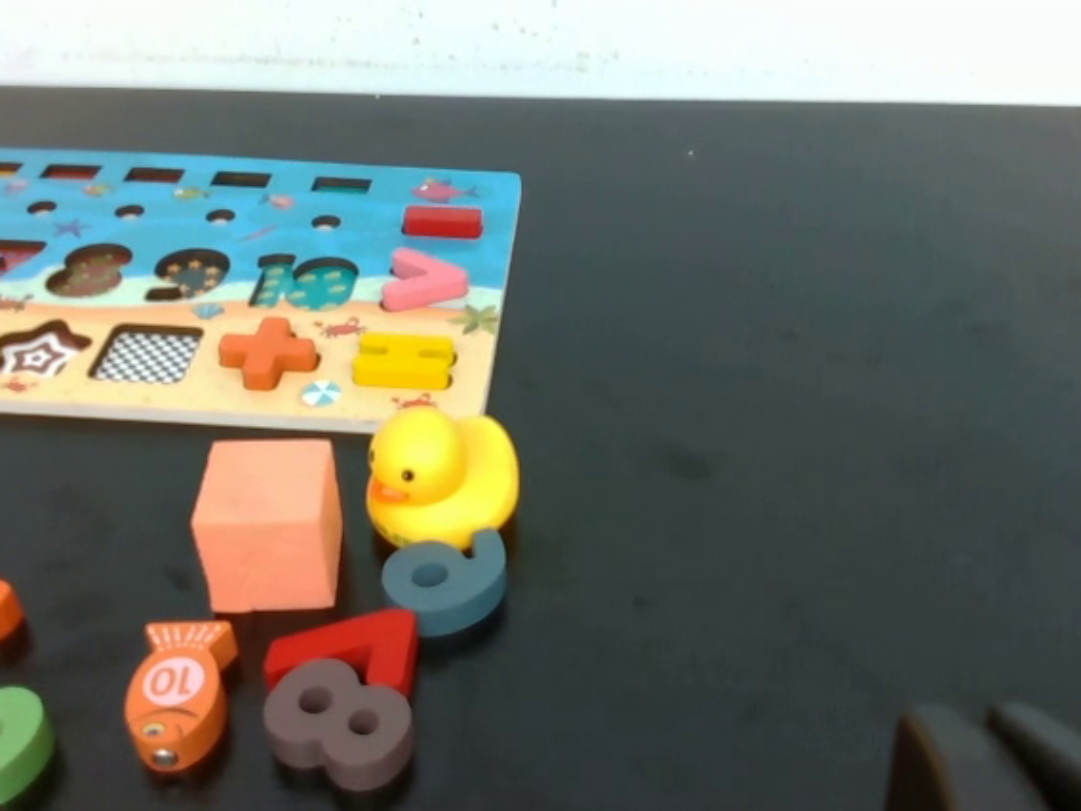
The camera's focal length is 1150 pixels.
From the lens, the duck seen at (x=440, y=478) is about 27.6 cm away.
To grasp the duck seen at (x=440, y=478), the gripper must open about 3.8 cm.
